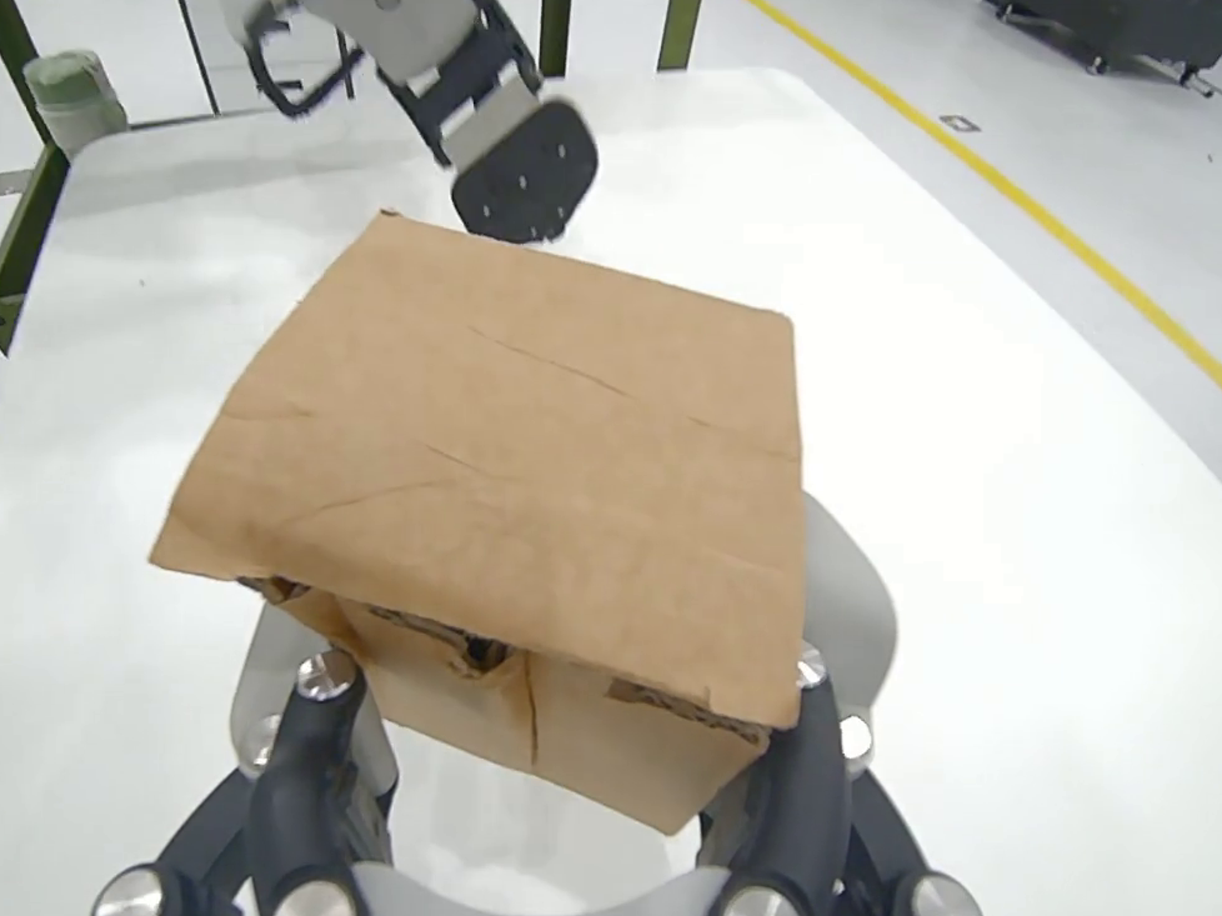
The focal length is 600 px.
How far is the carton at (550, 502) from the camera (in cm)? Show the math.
True size ≈ 8.3 cm
Edge pixels: (242, 376), (803, 606)
Apparent size = √((803 - 242)² + (606 - 376)²) = 606 px
Depth = focal length × true size / apparent size = 600 × 8.3 / 606 = 8.2 cm
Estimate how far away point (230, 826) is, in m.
0.079
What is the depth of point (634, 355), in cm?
9.6
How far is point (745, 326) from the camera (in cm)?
10.3
